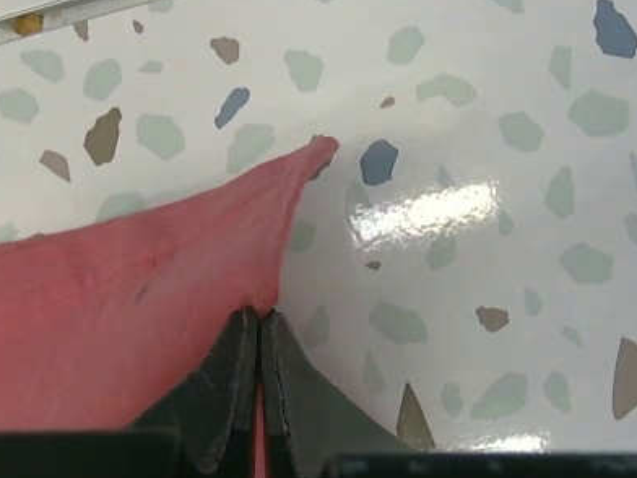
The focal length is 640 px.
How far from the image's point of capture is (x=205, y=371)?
103mm

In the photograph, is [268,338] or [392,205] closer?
[268,338]

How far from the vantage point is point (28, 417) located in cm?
21.2

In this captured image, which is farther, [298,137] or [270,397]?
[298,137]

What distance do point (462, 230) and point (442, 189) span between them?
1.5 cm

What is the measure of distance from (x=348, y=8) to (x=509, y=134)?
69mm

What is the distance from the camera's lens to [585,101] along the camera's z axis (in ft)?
0.729

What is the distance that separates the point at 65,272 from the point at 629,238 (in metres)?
0.193

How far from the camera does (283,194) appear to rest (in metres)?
0.210

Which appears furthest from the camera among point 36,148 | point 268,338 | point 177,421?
point 36,148

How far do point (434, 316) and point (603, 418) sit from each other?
6.7 cm

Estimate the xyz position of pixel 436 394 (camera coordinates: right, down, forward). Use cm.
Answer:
(4.0, 5.3, 22.3)

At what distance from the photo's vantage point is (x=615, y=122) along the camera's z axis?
0.730ft

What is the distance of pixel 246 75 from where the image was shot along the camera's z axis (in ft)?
0.719

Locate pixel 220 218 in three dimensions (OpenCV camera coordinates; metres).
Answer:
(-0.033, -0.007, 0.212)

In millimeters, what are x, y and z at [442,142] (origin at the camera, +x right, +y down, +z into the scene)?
(42, -33, 221)

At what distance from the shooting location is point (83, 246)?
215mm

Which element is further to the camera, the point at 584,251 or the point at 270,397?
the point at 584,251

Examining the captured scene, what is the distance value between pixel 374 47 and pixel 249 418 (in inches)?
6.42

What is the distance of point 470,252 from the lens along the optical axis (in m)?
0.222

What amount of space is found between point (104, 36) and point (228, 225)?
80 millimetres

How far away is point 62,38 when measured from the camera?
21.7 cm

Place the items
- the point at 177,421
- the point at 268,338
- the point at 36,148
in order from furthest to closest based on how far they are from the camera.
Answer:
1. the point at 36,148
2. the point at 268,338
3. the point at 177,421
